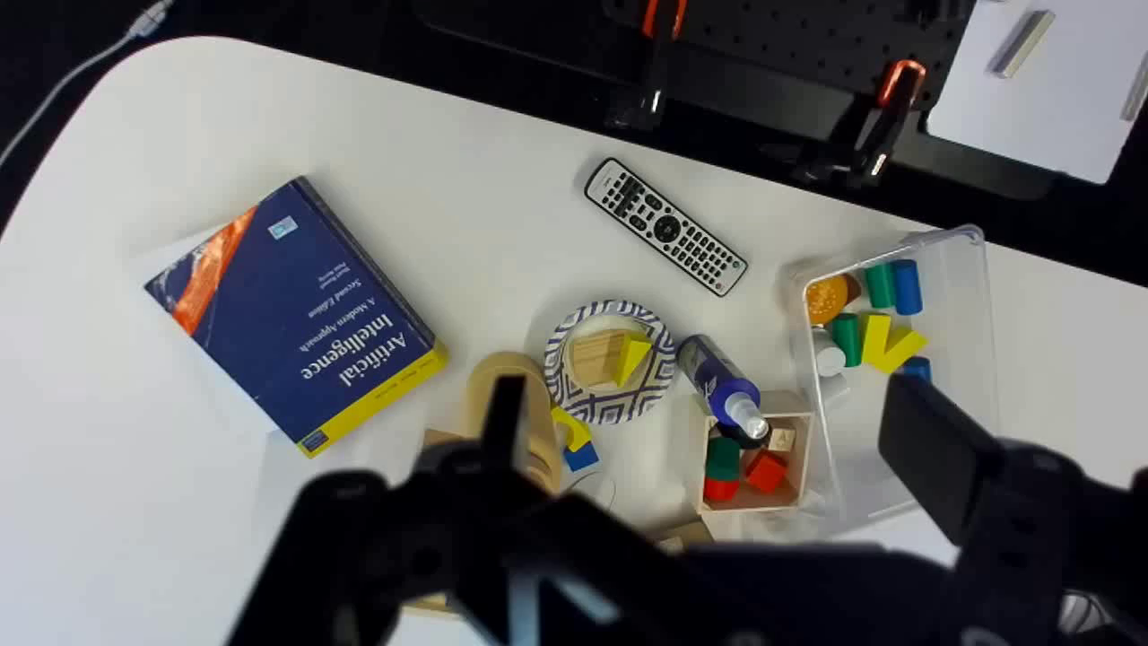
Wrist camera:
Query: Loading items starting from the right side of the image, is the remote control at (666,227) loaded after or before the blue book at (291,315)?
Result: before
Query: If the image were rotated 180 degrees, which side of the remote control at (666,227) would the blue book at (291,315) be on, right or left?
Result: right
